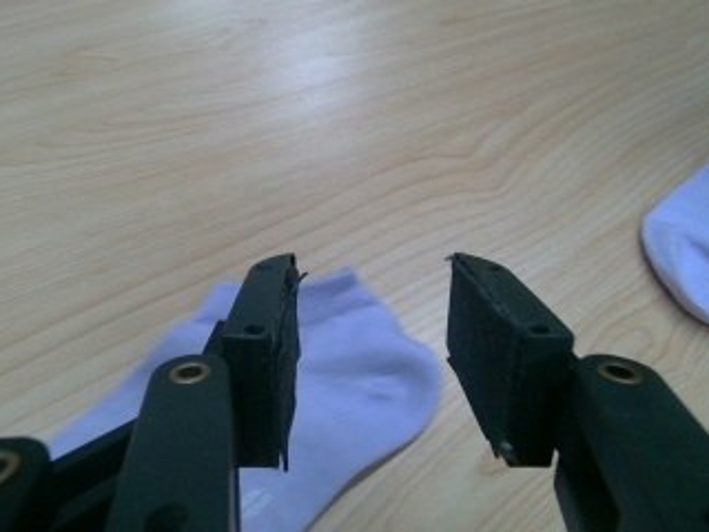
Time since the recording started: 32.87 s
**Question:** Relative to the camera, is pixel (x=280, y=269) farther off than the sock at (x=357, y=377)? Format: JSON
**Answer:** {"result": false}

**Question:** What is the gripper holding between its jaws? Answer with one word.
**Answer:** Nothing

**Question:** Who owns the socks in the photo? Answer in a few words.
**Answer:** Can't tell from the photo

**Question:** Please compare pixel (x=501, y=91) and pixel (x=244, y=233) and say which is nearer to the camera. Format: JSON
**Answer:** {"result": "pixel (x=244, y=233)"}

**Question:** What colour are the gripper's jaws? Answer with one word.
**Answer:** Black

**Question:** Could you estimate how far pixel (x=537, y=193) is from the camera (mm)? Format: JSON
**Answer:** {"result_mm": 252}

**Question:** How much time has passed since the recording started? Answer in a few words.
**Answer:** 32.87 s

